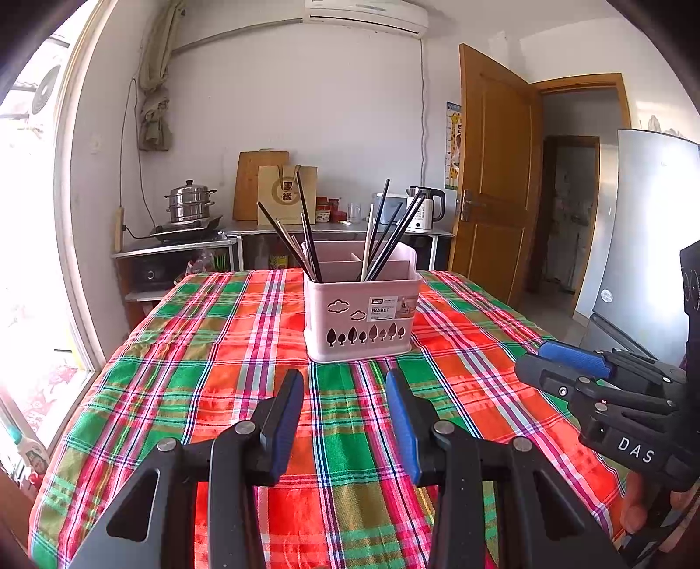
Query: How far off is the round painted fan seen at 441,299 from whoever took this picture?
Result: Not in view.
Query: Is there a plaid tablecloth in view?
Result: Yes.
